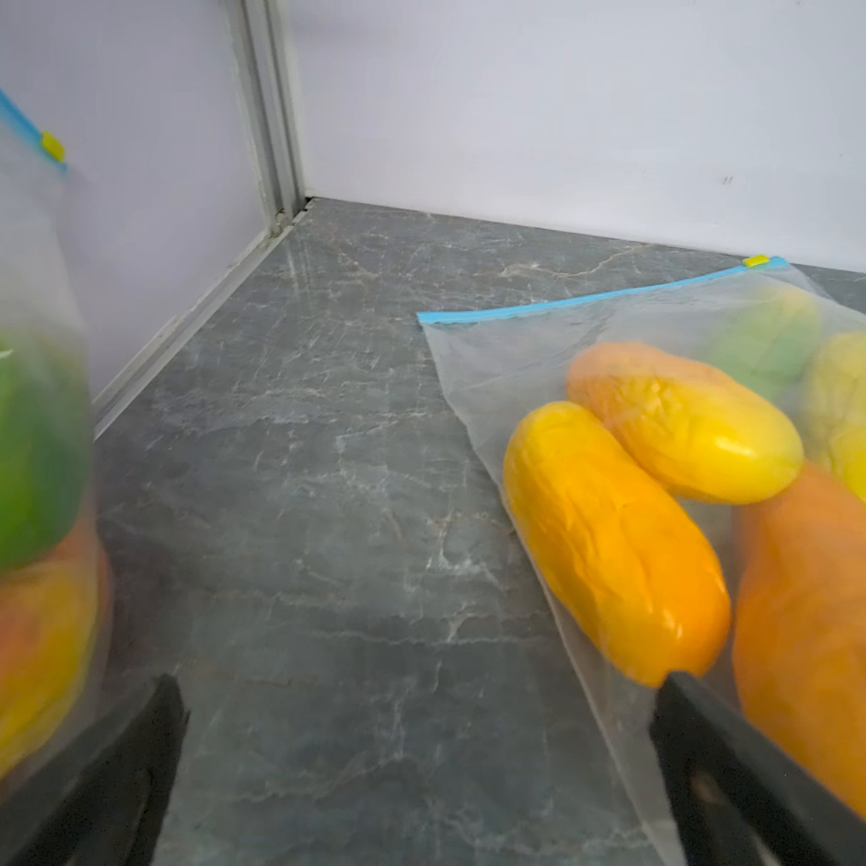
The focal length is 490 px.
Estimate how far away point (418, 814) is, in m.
0.17
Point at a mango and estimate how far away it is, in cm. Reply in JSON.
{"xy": [712, 440], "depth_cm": 18.4}
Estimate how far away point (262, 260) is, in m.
0.41
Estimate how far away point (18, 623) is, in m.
0.13
